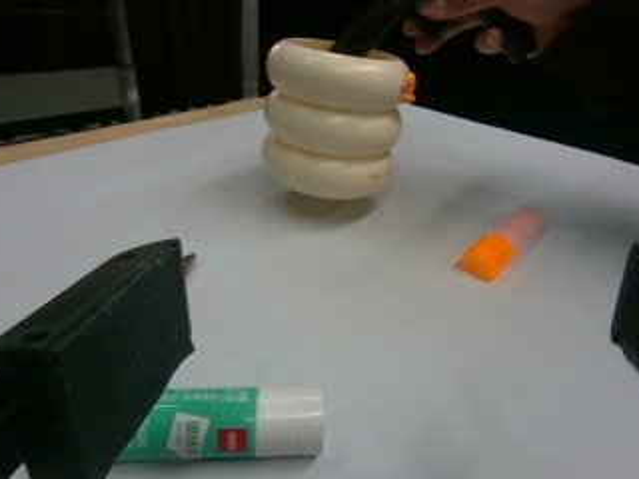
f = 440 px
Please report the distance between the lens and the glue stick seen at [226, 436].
Approx. 16.1 cm.
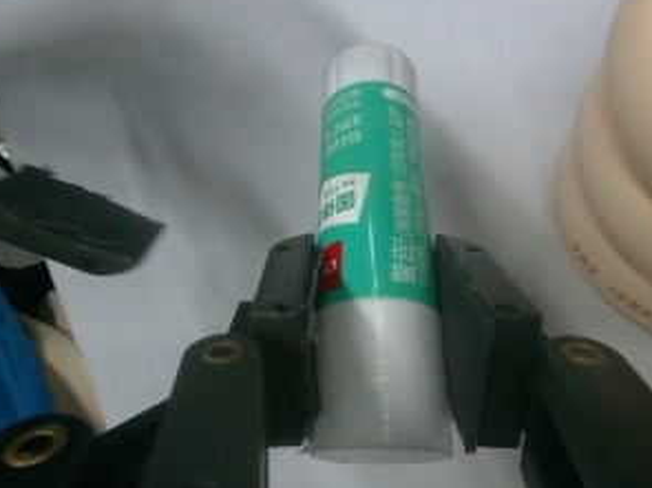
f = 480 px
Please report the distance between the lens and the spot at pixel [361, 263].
Approx. 7.8 cm.
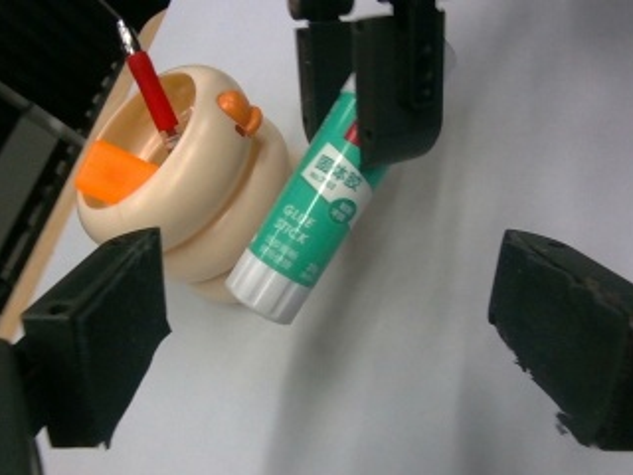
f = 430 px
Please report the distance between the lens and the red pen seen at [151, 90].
Approx. 20.7 cm.
